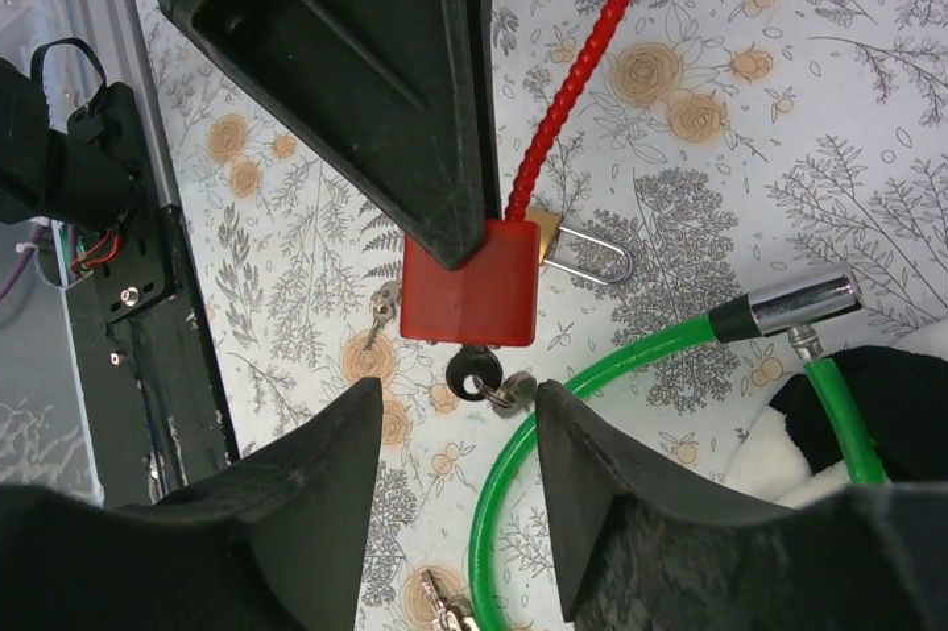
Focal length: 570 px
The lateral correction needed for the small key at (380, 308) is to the left.
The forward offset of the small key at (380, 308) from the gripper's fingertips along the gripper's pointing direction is 0.157 metres.
